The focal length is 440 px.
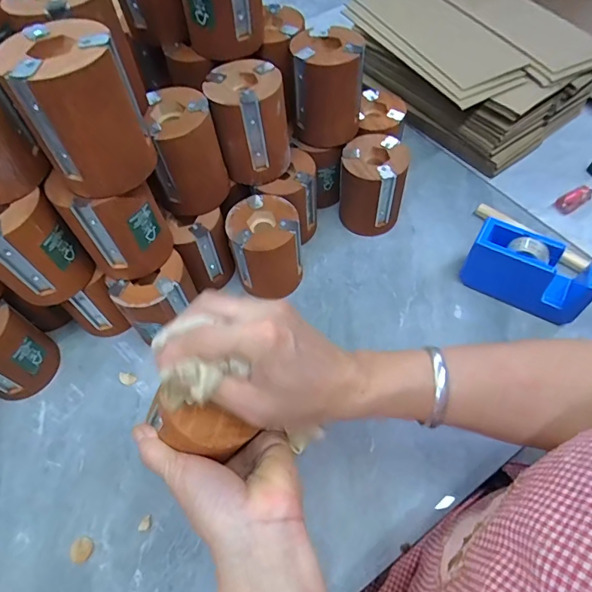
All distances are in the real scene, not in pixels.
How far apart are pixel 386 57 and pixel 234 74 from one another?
290 millimetres

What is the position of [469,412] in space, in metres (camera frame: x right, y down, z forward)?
(0.119, 0.080, 0.300)

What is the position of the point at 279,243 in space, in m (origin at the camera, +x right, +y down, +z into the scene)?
(-0.017, -0.053, 0.446)

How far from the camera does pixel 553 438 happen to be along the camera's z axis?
0.941ft

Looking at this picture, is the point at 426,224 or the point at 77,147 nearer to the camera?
the point at 77,147

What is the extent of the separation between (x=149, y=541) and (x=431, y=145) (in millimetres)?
612

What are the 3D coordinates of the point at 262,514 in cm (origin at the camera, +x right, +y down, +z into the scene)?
(-2.0, 13.1, 26.2)

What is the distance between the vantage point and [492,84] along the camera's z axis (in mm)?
541

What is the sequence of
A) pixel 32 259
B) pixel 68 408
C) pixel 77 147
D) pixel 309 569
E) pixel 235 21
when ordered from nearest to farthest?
pixel 309 569
pixel 77 147
pixel 32 259
pixel 235 21
pixel 68 408

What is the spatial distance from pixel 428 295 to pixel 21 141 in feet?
1.408

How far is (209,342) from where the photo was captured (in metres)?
0.281

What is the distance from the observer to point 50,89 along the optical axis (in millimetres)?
273

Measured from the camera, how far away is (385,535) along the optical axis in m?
0.395

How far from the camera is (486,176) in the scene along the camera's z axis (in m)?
0.607

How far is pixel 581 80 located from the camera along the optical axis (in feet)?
1.838

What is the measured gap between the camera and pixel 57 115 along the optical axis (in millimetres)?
288

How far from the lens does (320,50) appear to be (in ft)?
1.455

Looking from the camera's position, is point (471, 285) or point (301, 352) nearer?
point (301, 352)

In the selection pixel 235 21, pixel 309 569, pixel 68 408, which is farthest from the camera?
pixel 68 408

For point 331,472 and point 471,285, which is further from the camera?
point 471,285

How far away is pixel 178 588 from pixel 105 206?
0.331 metres

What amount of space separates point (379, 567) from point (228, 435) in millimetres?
203

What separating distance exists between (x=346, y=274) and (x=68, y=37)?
0.359 metres
